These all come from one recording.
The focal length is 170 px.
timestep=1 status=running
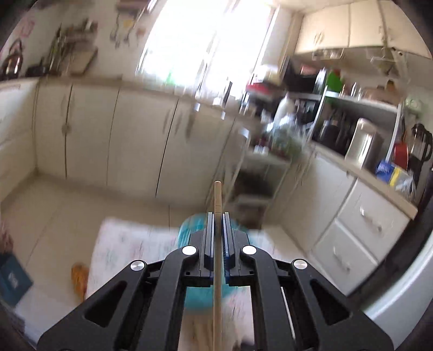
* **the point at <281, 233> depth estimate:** 85.9 cm
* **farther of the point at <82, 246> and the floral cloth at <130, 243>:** The point at <82, 246>
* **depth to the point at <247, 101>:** 143.5 cm
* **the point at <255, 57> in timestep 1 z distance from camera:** 136.1 cm
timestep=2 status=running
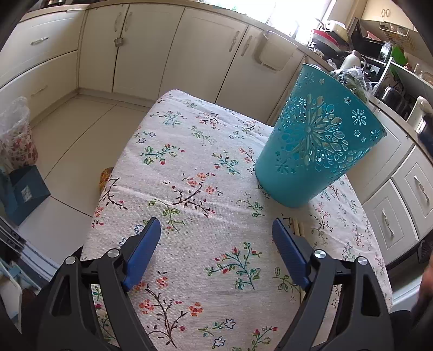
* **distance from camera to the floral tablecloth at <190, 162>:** 19.3 cm
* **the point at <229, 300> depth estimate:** 10.4 cm
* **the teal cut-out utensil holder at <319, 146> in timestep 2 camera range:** 13.9 cm
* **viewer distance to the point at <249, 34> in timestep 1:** 123.3 cm
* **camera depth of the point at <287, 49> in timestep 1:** 124.1 cm
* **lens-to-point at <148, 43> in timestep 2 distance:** 69.4 cm
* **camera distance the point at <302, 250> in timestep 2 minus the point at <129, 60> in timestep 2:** -68.2 cm
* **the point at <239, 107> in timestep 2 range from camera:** 99.8 cm
